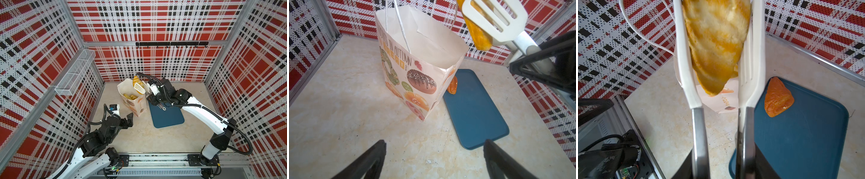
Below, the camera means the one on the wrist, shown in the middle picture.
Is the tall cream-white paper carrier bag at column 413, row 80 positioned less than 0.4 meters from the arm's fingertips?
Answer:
yes
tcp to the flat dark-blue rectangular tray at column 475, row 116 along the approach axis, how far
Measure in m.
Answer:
Close to 0.293 meters.
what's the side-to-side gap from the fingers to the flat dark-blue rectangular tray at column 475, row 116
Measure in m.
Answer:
0.189 meters to the right, approximately.
